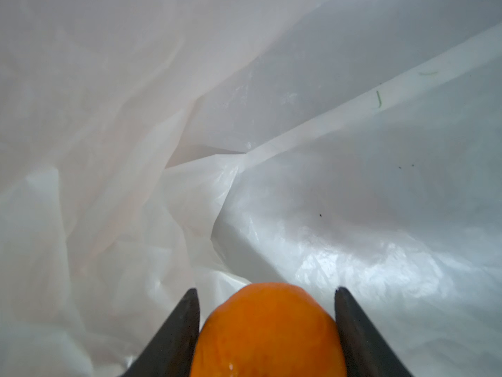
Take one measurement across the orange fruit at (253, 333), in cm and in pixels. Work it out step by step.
True size ≈ 4.6 cm
Opposite edges: (199, 333), (337, 333)
Size in pixels = 337 − 199 = 138 px
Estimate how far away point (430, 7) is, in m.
0.12
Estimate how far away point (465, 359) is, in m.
0.13
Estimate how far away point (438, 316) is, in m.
0.13
